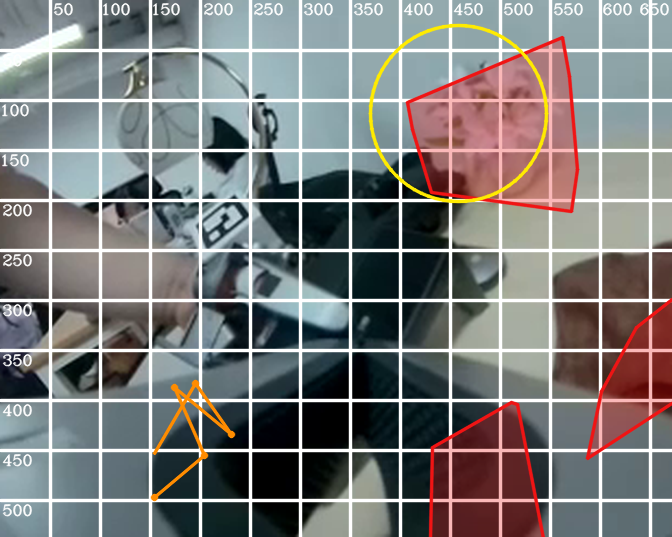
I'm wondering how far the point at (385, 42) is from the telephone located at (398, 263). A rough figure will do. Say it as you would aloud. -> one hundred eighteen centimetres
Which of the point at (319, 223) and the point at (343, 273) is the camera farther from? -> the point at (319, 223)
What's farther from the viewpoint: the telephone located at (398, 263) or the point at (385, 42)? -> the point at (385, 42)
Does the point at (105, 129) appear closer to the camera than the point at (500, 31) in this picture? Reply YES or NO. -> NO
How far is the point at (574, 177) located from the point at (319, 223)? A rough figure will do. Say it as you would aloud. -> forty centimetres
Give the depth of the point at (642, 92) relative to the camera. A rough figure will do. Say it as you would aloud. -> fifty-five centimetres
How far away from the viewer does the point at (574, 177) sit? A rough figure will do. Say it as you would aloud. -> thirty-six centimetres
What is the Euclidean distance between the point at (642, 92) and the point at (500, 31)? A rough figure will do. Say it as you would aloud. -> forty-four centimetres
